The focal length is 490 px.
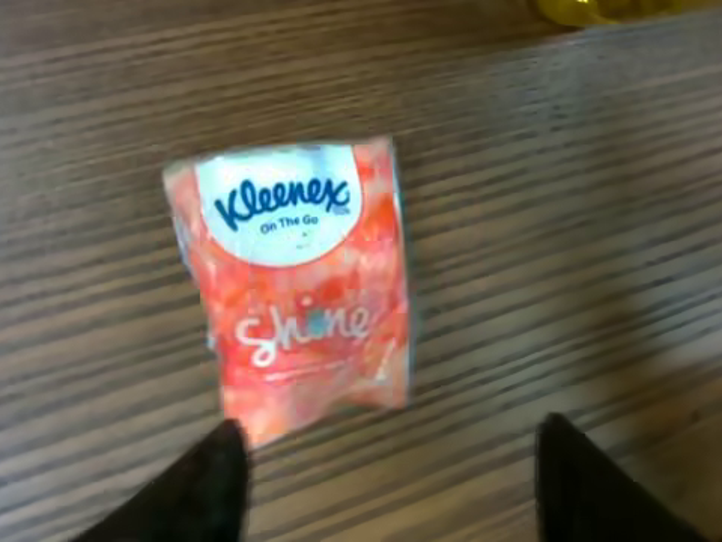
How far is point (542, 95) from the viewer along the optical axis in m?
0.15

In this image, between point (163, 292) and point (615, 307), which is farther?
point (615, 307)

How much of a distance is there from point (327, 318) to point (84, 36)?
8.9cm

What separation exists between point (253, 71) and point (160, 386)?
0.302 feet

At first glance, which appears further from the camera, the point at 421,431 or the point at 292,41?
the point at 421,431

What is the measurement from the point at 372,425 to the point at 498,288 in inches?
2.49

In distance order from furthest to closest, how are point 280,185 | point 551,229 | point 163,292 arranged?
point 551,229 > point 163,292 > point 280,185

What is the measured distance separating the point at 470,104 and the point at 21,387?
149 millimetres

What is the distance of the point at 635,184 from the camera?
16.7cm

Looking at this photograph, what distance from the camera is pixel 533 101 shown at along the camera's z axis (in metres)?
0.15

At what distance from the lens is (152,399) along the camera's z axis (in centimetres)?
14.5

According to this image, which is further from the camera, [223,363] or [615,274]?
[615,274]

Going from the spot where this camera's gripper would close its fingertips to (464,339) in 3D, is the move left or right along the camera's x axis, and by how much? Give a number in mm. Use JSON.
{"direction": "right", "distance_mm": 30}

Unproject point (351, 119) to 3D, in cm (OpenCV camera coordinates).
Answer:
(-0.3, -4.3, 13.9)

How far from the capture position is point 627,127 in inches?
6.32

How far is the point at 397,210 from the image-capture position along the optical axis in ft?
0.40

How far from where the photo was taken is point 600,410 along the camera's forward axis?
18.8 centimetres

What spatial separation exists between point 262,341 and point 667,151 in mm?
153

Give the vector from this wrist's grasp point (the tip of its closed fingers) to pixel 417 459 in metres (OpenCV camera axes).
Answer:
(0.015, 0.034, 0.078)

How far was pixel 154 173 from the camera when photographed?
0.13 metres

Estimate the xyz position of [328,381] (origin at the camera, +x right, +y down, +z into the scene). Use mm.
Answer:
(-8, 28, 125)

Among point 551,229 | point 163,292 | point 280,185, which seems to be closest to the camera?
point 280,185

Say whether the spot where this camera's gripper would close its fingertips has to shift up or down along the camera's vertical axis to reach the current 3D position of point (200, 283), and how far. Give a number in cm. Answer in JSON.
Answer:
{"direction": "up", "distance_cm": 3.1}

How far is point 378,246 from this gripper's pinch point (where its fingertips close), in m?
0.05

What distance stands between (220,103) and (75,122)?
1.37 inches

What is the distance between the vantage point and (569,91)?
0.15m

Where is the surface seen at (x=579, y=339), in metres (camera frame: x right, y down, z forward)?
(0.082, 0.026, 0.177)
